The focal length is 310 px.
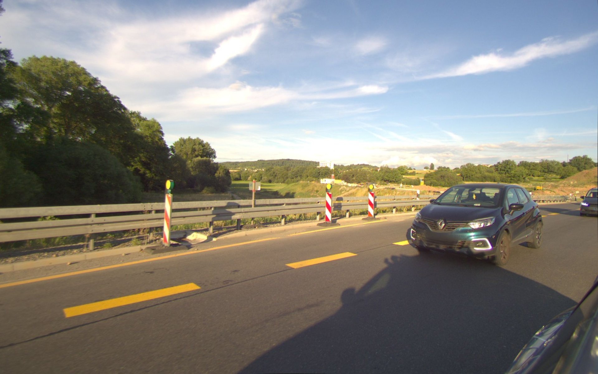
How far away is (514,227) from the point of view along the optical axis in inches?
252

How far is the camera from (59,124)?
69197 mm

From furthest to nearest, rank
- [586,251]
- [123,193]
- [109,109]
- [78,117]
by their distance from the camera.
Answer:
[109,109] > [78,117] > [123,193] > [586,251]

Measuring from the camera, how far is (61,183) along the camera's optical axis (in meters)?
49.6

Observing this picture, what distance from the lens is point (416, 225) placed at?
22.2ft

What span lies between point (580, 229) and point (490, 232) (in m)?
8.41

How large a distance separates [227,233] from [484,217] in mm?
6122

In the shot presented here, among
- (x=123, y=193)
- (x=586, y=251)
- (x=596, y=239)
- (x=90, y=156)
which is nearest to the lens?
(x=586, y=251)

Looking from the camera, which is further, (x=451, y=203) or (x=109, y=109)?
(x=109, y=109)

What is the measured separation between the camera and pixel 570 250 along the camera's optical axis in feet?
23.8

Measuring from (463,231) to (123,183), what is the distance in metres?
60.8

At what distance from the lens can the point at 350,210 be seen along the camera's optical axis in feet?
51.8

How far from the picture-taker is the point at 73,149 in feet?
168

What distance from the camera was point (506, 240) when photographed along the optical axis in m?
6.14

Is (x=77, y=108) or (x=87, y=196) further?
(x=77, y=108)

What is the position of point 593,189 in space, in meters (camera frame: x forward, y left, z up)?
(17.85, -17.24, -0.32)

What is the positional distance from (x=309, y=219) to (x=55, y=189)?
52824 mm

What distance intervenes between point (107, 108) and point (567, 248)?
86.4 m

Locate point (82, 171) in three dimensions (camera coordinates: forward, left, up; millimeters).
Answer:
(50763, 34963, 1933)

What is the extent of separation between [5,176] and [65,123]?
50.5 metres

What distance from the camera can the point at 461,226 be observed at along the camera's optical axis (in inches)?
236

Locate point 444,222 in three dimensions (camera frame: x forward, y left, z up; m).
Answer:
(6.14, -2.97, -0.75)

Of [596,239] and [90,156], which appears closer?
[596,239]
